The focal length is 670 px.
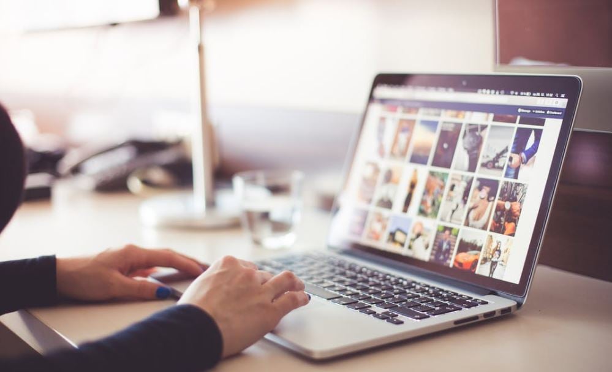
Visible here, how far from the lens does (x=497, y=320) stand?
762 mm

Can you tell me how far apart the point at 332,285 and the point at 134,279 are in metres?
0.26

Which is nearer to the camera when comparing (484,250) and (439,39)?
(484,250)

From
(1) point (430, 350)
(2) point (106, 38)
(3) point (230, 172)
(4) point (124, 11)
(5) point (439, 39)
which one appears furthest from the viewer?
(2) point (106, 38)

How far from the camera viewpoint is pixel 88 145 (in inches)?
87.7

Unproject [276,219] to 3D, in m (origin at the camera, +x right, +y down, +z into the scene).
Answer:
(-0.05, 0.06, 1.15)

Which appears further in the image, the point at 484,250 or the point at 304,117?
the point at 304,117

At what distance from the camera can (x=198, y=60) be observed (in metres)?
1.34

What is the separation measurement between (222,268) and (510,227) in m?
0.35

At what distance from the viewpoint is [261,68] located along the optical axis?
66.7 inches

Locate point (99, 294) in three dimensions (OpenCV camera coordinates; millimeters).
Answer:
(-262, 138, 844)

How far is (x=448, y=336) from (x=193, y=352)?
27 centimetres

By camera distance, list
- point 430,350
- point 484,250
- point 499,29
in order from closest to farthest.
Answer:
point 430,350 < point 484,250 < point 499,29

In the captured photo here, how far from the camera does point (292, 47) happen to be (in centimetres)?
159

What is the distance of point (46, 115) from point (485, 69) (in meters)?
2.11

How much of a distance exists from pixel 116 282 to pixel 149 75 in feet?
4.70

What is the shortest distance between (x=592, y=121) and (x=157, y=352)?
0.66 meters

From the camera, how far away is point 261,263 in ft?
3.18

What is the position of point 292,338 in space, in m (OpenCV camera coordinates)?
(-0.01, 0.16, 0.68)

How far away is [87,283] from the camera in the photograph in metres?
0.85

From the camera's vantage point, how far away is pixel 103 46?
7.86ft

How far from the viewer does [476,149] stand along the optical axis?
0.90m

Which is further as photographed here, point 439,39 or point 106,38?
point 106,38
